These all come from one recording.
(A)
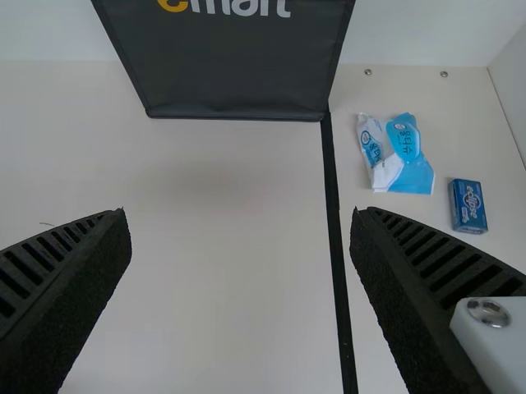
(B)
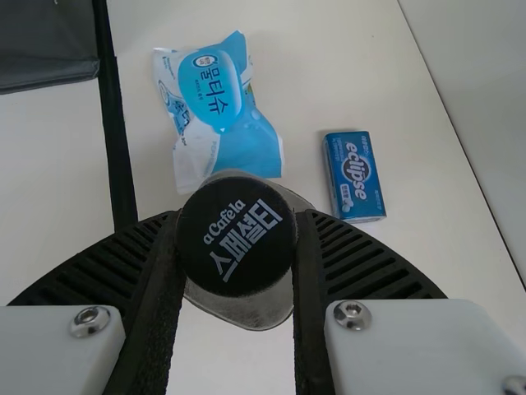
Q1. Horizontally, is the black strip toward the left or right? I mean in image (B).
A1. Left.

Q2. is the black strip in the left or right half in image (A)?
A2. Right.

